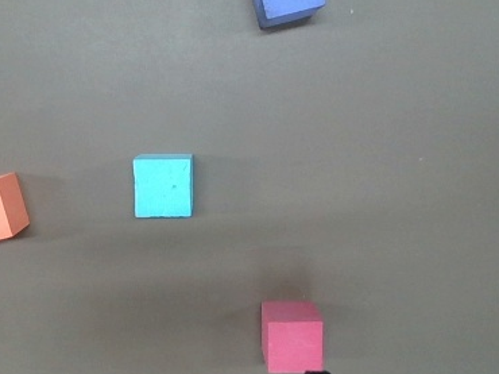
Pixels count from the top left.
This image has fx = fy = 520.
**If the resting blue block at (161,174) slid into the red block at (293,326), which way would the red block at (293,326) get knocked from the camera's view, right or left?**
Right.

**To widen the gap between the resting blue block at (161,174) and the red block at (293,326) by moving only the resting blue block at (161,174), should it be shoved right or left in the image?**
Left.

